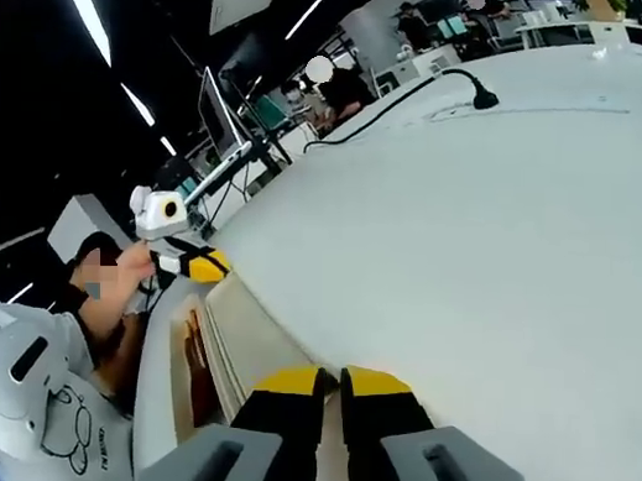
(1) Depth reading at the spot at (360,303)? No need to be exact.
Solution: 6 in
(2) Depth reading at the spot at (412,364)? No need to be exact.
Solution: 4 in
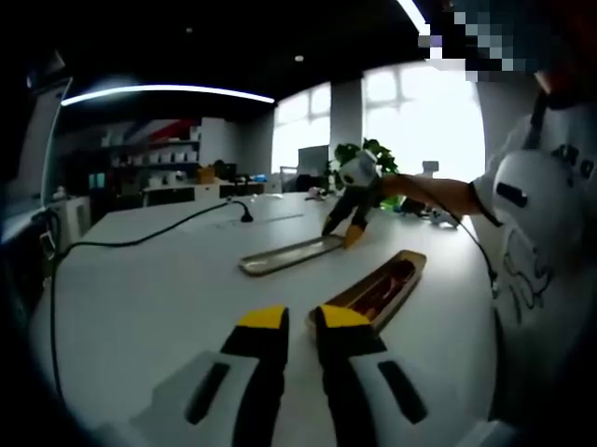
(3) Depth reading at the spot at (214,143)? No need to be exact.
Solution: 181 in
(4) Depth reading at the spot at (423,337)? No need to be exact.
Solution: 5 in
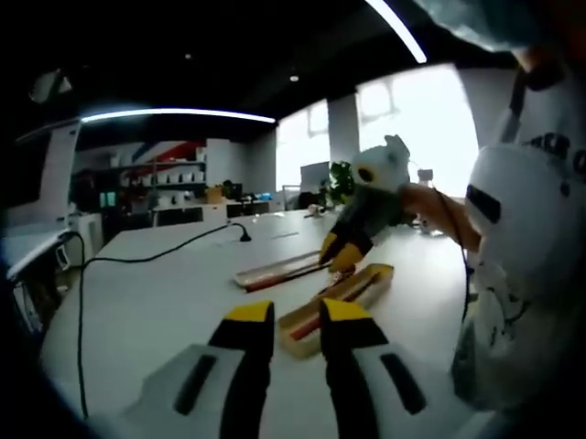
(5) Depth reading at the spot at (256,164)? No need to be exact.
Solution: 207 in
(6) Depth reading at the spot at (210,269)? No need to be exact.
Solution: 14 in
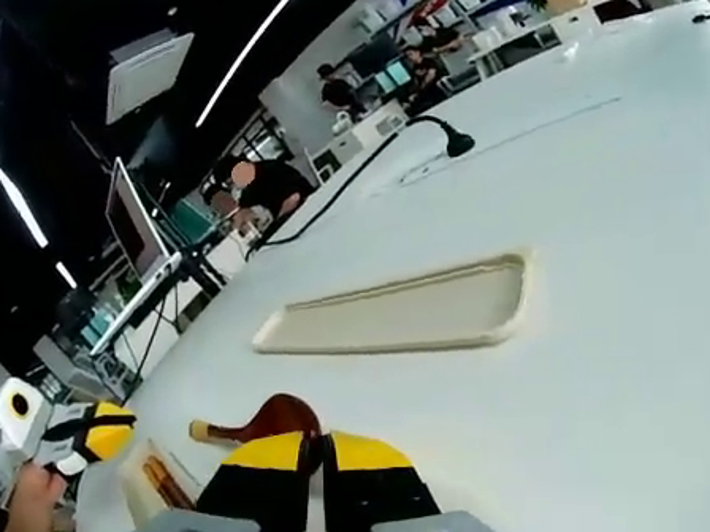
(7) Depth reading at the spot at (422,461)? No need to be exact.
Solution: 4 in
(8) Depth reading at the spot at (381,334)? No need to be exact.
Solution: 8 in
